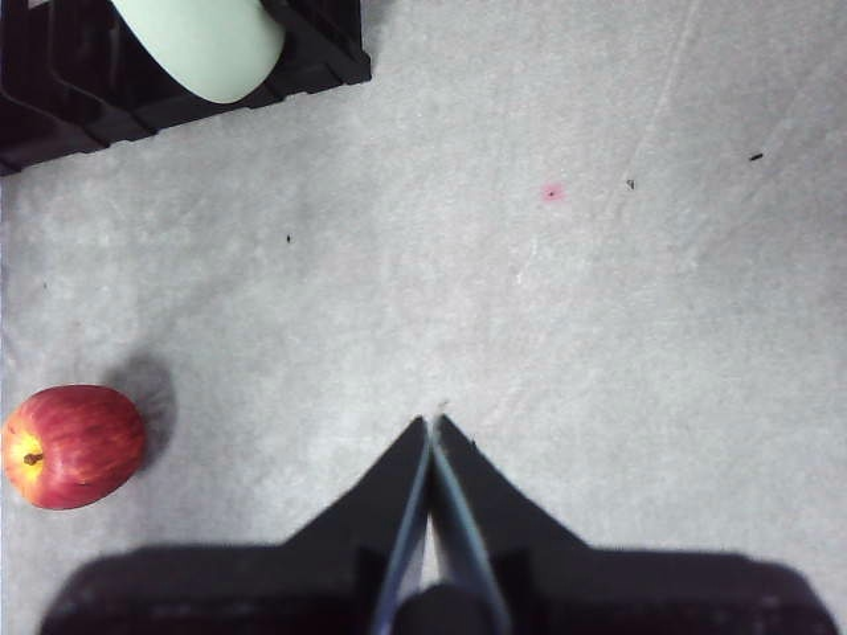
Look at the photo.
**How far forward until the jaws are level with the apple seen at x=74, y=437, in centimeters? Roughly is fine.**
17 centimeters

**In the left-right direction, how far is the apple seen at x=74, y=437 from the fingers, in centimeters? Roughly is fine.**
left by 20 centimeters

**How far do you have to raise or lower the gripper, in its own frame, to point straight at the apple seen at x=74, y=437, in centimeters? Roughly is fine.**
down by 11 centimeters

